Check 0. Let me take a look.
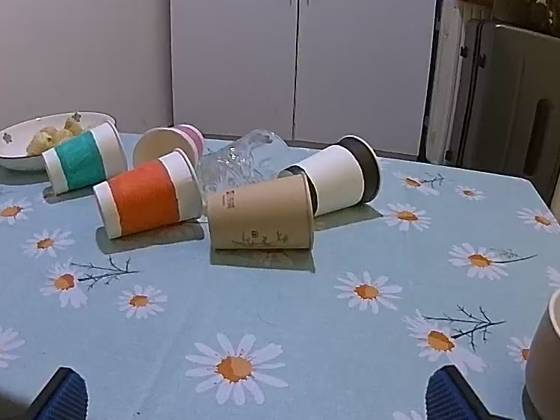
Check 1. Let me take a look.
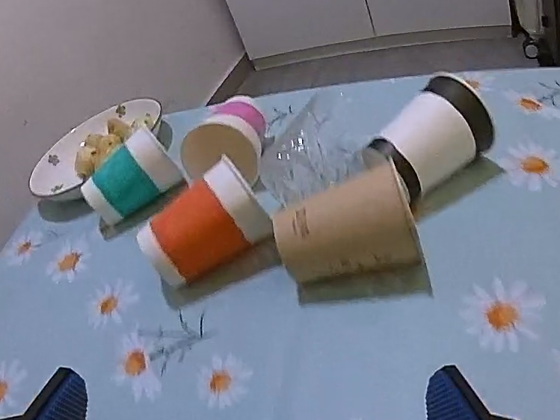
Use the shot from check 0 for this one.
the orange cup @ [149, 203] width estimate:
6.3 centimetres
